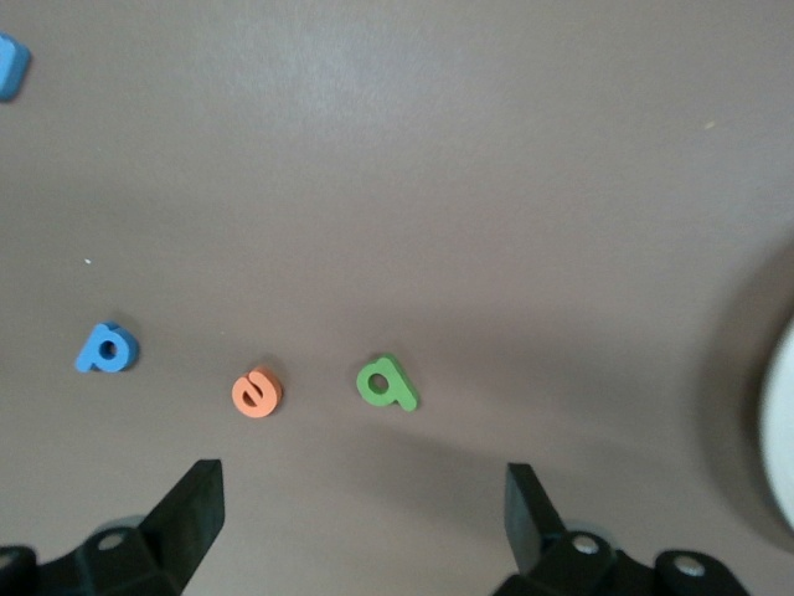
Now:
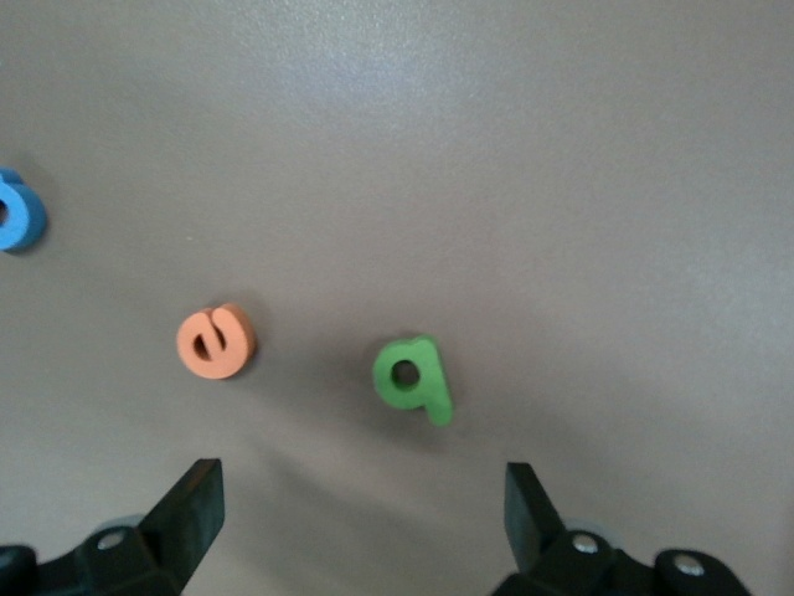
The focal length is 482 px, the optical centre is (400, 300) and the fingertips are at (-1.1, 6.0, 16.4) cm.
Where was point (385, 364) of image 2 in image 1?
[363, 379]
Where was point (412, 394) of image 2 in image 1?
[386, 394]
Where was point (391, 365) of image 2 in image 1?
[367, 379]
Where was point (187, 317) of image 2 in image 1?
[235, 382]
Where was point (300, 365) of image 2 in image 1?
[313, 394]
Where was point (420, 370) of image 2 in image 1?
[386, 378]
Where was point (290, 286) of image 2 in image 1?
[292, 345]
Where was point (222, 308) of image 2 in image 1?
[254, 371]
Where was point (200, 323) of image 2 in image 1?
[243, 384]
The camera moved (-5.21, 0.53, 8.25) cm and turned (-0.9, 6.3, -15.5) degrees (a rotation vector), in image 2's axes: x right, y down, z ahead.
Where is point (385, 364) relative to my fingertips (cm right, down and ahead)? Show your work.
In image 1: (363, 379)
Lens distortion: small
Corrected for the turn = (363, 379) rotated by (0.9, -6.3, 15.5) degrees = (291, 352)
Disparity in x = 291 - 385 = -94 px
Pixels from centre = 291 - 400 = -109 px
Depth = (focal length × move right - pixels from centre × move ahead) / disparity = (482 × (-5.21) - (-109) × 8.25) / (-94) = (-2511.22 - (-899.25)) / (-94) = -1611.97 / (-94) = 17.1 cm
Right of the camera = (x - centre x) × depth / focal length = (385 - 400) × 17.1 / 482 = -0.5 cm
Down from the camera = (y - centre y) × depth / focal length = (364 - 300) × 17.1 / 482 = 2.3 cm
Offset = (right, down, depth) - fingertips = (-0.5, 2.3, 17.1) - (-1.1, 6.0, 16.4) = (0.6, -3.7, 0.7) cm
Between the fingers? no
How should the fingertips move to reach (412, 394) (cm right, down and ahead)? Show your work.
In image 1: (386, 394)
Lens distortion: small
Corrected for the turn = (386, 394) rotated by (0.9, -6.3, 15.5) degrees = (309, 373)
Disparity in x = 309 - 412 = -103 px
Pixels from centre = 309 - 400 = -91 px
Depth = (focal length × move right - pixels from centre × move ahead) / disparity = (482 × (-5.21) - (-91) × 8.25) / (-103) = (-2511.22 - (-750.75)) / (-103) = -1760.47 / (-103) = 17.1 cm
Right of the camera = (x - centre x) × depth / focal length = (412 - 400) × 17.1 / 482 = 0.4 cm
Down from the camera = (y - centre y) × depth / focal length = (394 - 300) × 17.1 / 482 = 3.3 cm
Offset = (right, down, depth) - fingertips = (0.4, 3.3, 17.1) - (-1.1, 6.0, 16.4) = (1.5, -2.7, 0.7) cm
Between the fingers? no
